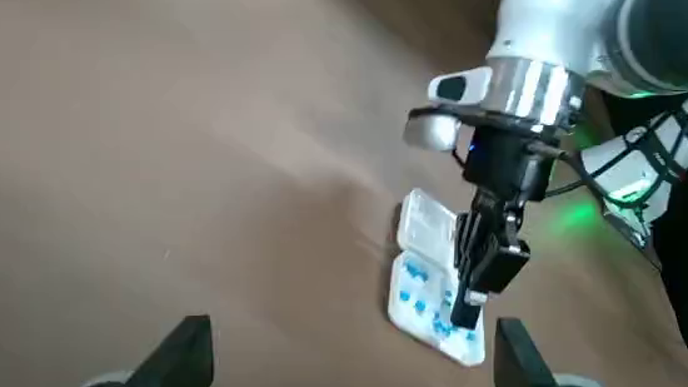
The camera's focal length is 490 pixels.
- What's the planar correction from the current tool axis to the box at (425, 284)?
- Right: 4.3 cm / down: 9.3 cm.
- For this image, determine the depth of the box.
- 44.5 cm.
